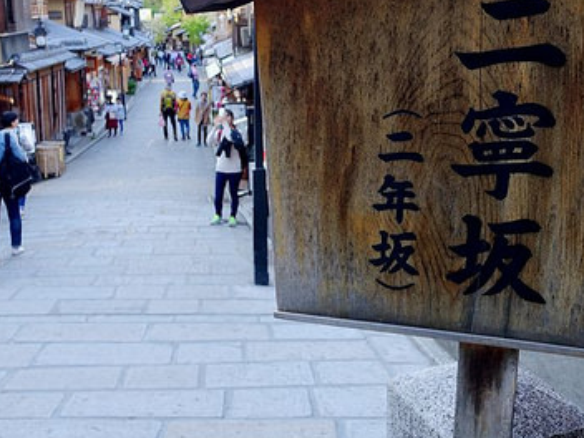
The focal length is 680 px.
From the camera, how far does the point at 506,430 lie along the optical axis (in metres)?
2.51

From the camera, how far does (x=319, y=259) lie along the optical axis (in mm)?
2243

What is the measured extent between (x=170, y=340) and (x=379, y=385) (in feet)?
6.69

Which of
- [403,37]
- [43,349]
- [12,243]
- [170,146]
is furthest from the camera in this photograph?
[170,146]

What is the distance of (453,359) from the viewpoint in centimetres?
606

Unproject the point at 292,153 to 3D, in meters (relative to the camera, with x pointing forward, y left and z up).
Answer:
(2.16, 0.00, 0.21)

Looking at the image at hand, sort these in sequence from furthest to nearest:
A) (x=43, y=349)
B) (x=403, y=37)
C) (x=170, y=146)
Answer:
(x=170, y=146)
(x=43, y=349)
(x=403, y=37)

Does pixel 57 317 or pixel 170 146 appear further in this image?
pixel 170 146

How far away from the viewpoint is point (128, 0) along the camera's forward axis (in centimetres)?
6056

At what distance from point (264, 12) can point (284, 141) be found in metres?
0.41

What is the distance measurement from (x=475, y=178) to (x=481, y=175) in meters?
0.02

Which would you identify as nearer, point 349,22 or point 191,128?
point 349,22

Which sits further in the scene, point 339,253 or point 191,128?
point 191,128

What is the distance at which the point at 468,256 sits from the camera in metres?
2.05

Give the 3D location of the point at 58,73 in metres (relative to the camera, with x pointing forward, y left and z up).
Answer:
(27.65, 9.53, 5.95)

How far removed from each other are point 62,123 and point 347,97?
91.7ft

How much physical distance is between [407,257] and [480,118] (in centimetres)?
49

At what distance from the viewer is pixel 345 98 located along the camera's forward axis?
2053 mm

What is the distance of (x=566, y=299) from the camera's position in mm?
2012

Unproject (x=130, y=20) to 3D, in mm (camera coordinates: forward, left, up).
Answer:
(59692, 14368, 17634)

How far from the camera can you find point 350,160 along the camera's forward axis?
211 centimetres

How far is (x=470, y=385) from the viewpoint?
2.51 meters

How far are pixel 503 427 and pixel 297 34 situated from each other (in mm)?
1582
